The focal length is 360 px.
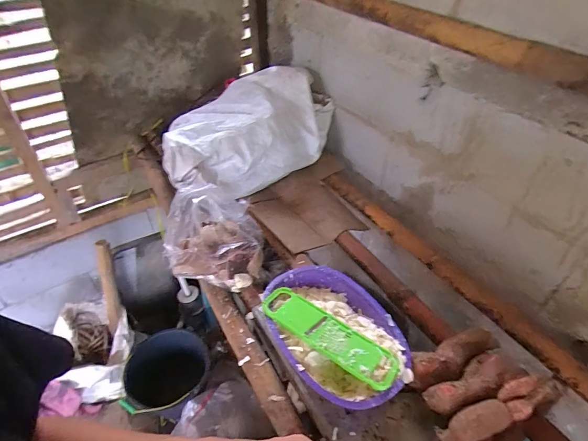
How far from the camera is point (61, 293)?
1.389 m

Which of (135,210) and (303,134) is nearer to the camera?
(303,134)

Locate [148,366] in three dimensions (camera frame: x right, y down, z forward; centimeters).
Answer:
(-56.7, 56.7, 138.1)

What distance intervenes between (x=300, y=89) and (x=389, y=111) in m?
0.317

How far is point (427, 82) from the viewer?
923 mm

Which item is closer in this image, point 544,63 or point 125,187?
point 544,63

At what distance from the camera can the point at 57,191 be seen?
1318 mm

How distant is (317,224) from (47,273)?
109.0cm

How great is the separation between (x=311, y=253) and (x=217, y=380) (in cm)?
80.8

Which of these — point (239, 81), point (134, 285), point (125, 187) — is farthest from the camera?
point (134, 285)

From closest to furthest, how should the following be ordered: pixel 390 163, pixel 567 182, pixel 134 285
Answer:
1. pixel 567 182
2. pixel 390 163
3. pixel 134 285

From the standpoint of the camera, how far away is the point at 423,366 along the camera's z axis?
64.0 centimetres

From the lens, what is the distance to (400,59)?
968 millimetres

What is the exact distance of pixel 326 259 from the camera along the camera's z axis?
949 millimetres

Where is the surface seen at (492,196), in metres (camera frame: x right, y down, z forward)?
(0.488, -0.059, 0.873)

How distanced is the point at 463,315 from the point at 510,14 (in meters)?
0.814

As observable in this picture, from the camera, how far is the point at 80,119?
1.252 meters

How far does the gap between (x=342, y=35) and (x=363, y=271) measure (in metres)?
0.749

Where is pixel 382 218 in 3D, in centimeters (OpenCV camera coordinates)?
(26.5, -0.7, 106.2)

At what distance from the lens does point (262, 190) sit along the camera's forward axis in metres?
1.099

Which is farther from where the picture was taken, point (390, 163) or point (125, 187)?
point (125, 187)

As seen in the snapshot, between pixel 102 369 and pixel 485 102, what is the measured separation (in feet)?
4.918

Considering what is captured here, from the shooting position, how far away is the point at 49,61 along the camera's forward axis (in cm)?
113.8
